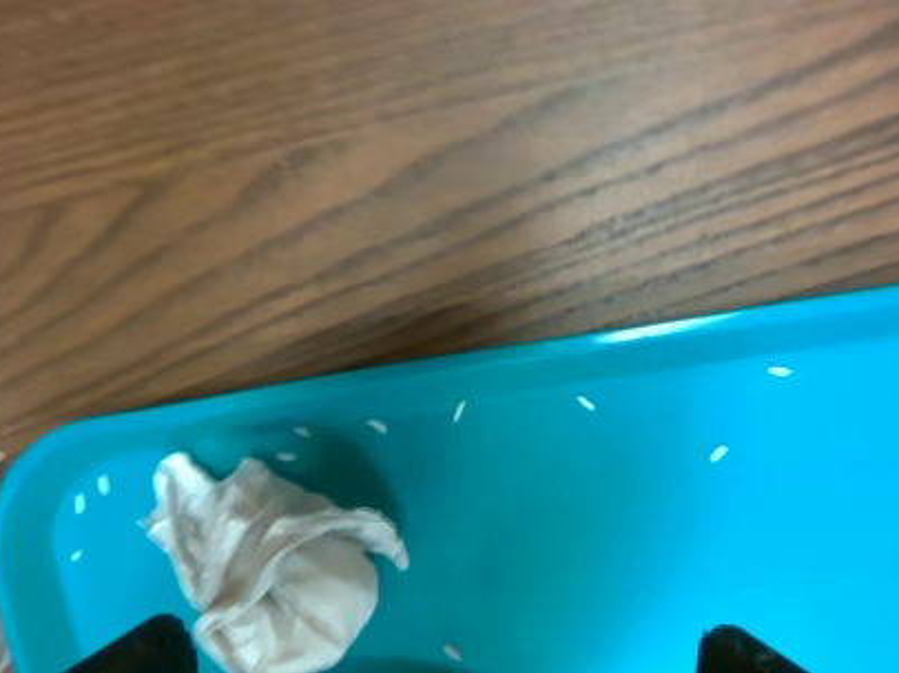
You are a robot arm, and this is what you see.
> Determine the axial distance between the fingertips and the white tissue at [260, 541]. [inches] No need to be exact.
~4 in
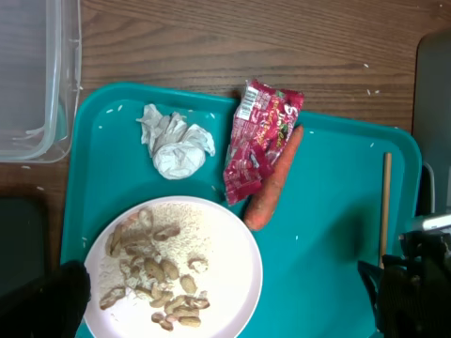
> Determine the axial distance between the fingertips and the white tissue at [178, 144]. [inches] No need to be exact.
~8 in
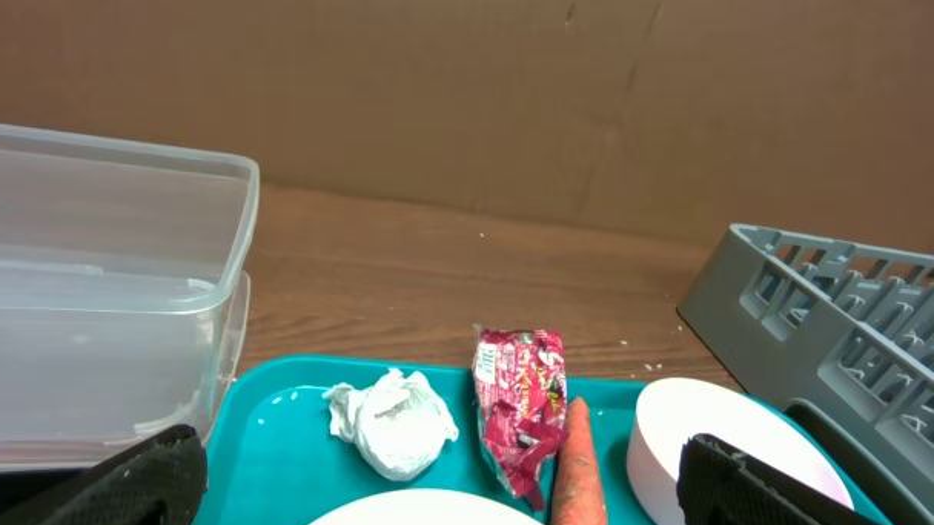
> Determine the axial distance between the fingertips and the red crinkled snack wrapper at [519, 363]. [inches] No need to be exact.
~8 in
